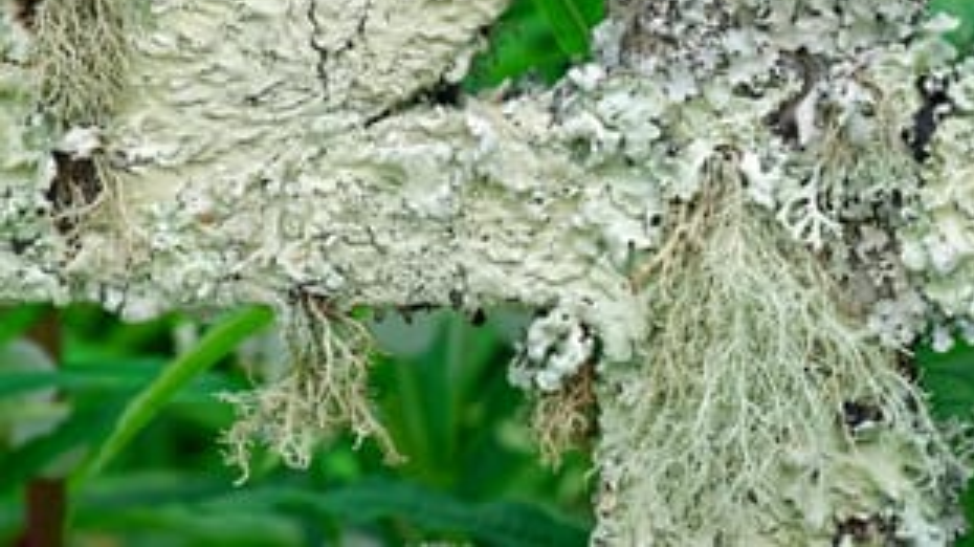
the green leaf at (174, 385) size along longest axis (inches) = 3.6
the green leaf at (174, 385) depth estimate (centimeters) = 133.7
